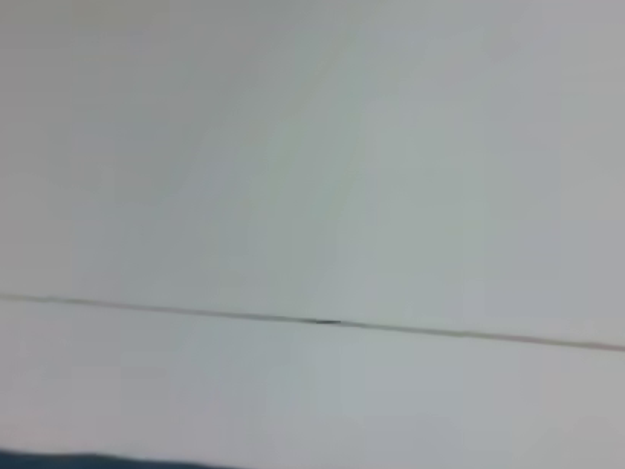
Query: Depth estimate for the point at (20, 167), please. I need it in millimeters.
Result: 555 millimeters
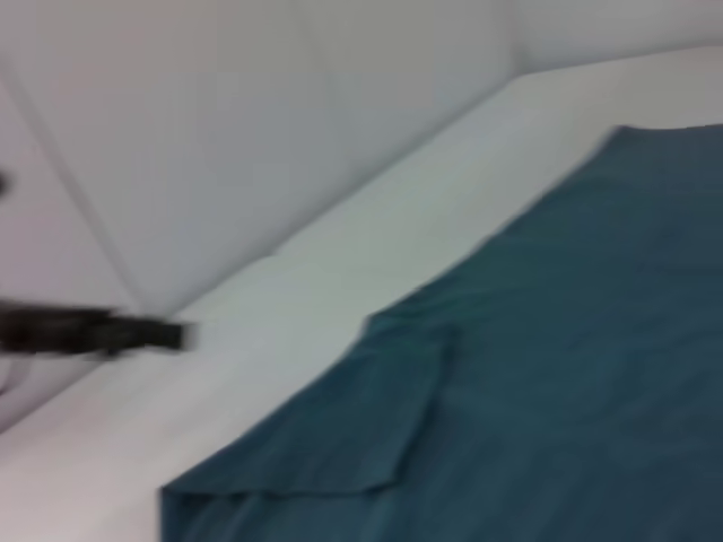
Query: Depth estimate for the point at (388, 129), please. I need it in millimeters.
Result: 1077 millimeters
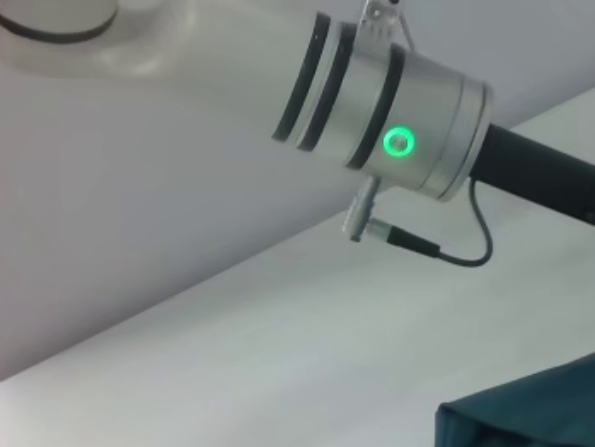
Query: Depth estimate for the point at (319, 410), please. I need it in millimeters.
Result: 553 millimeters
